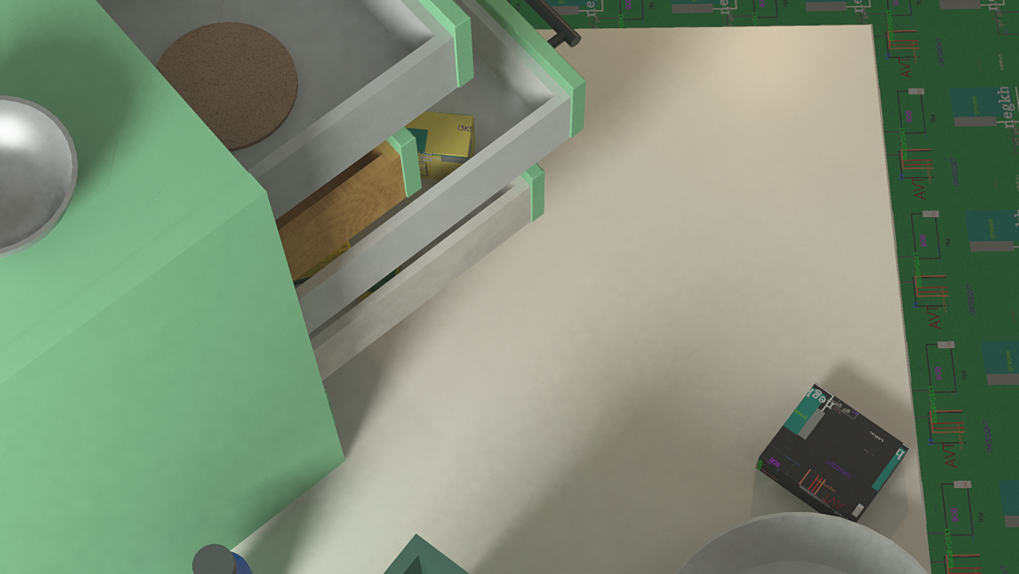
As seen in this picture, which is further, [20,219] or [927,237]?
[927,237]

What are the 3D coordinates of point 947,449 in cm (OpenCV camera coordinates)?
(55.8, 20.7, 231.1)

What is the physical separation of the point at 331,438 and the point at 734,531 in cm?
31.5

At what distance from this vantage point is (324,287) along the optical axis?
124.1cm

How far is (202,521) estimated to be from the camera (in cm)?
133.4

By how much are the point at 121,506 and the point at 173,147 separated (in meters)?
0.295

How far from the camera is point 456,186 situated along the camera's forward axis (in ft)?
4.157

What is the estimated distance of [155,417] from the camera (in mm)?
1142

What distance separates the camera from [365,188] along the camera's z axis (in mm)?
1170

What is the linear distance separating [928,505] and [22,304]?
5.035 feet

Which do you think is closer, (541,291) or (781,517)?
(781,517)

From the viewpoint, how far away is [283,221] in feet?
3.980

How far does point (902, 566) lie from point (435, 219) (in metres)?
0.444

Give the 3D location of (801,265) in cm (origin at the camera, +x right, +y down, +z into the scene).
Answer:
(24.4, -1.8, 151.6)

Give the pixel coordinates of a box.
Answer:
(831,456)

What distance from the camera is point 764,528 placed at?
1386mm

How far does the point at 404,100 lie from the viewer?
111.6 centimetres

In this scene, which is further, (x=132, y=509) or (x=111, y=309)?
(x=132, y=509)
